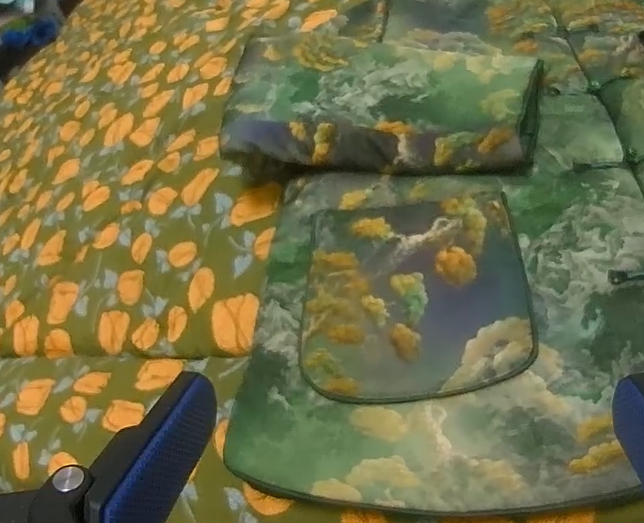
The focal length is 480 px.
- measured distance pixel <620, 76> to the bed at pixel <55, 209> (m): 0.622
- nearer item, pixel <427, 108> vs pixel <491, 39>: pixel <427, 108>
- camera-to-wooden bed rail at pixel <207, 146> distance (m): No wooden bed rail in view
